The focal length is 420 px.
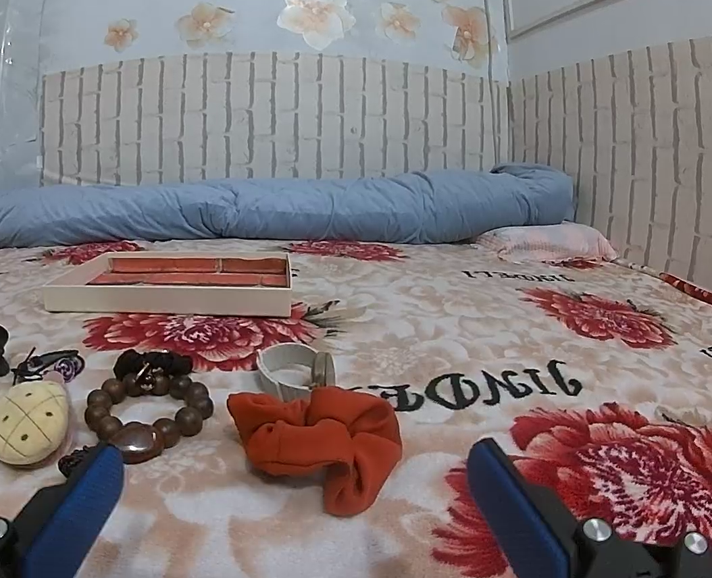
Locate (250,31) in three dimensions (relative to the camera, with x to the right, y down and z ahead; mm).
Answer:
(-340, -944, 1267)

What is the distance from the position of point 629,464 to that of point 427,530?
145 mm

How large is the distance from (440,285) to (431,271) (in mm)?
109

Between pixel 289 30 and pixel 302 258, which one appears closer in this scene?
pixel 302 258

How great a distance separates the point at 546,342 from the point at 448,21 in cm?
148.4

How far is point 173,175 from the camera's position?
1341 millimetres

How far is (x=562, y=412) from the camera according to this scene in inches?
11.65

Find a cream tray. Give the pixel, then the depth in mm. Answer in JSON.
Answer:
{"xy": [167, 301], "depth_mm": 456}

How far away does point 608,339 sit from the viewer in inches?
19.23

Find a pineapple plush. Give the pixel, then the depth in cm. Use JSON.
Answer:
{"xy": [30, 423], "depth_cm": 16.8}

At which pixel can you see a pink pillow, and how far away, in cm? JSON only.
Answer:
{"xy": [548, 241], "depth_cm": 104.7}

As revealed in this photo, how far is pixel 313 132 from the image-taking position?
4.648 ft

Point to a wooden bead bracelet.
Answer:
(150, 413)

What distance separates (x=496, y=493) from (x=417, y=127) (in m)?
1.56

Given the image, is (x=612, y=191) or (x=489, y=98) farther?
(x=489, y=98)

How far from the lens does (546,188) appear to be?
43.72 inches

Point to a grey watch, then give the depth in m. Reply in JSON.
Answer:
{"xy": [295, 371], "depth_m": 0.358}

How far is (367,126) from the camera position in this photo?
1452mm

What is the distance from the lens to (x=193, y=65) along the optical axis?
125.3cm

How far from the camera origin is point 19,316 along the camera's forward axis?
38.8 cm

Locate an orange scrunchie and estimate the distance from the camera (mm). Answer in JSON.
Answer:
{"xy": [325, 440], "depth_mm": 190}

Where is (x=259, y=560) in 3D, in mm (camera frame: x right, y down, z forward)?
(-37, 114, 144)

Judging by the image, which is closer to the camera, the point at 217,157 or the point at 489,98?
the point at 217,157
